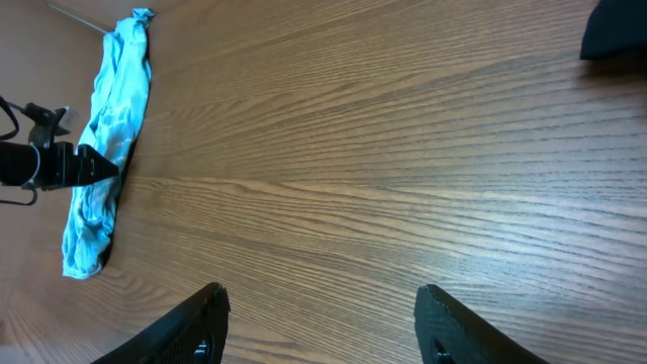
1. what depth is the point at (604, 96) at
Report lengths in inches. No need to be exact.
I'd estimate 9 in.
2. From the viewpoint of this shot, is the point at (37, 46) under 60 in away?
Yes.
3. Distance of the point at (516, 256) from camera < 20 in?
Yes.
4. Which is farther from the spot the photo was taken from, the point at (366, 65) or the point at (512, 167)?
The point at (366, 65) is further away.
